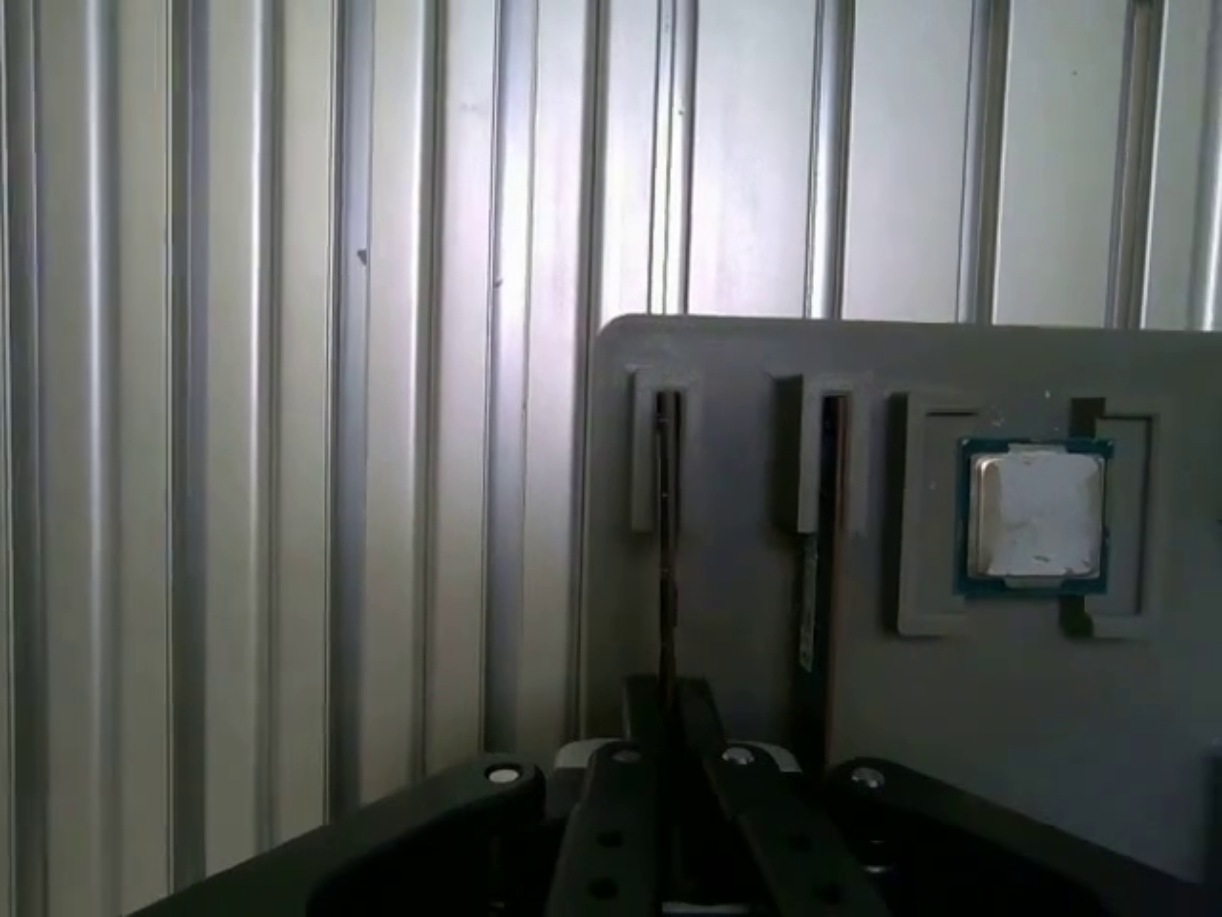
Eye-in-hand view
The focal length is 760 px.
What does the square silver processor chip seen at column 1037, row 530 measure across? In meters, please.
0.032 m

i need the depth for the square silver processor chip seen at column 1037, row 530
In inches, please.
6.8 in

